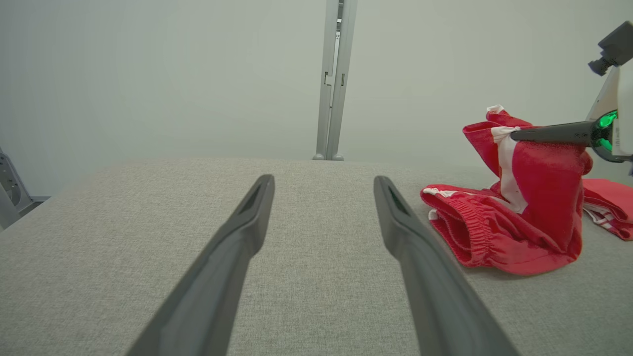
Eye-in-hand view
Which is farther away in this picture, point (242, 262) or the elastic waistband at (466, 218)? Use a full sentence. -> In terms of distance to the camera, between point (242, 262) and the elastic waistband at (466, 218) the larger belongs to the elastic waistband at (466, 218).
